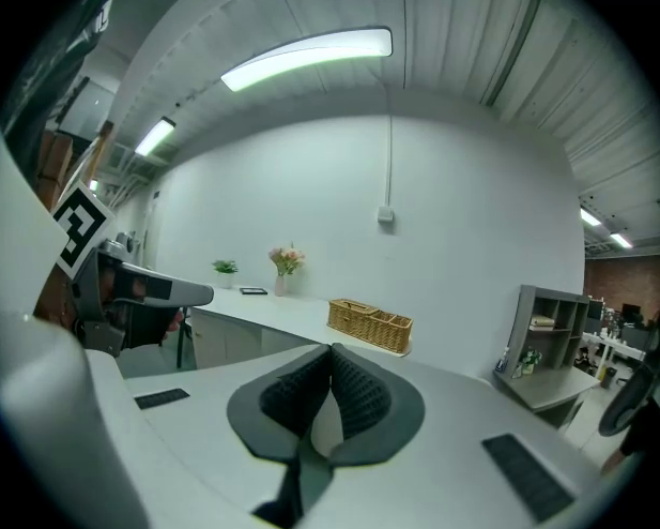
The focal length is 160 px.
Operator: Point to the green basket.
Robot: I can't tell, because I don't see any green basket.
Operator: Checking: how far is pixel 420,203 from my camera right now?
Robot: Close to 93.6 cm.
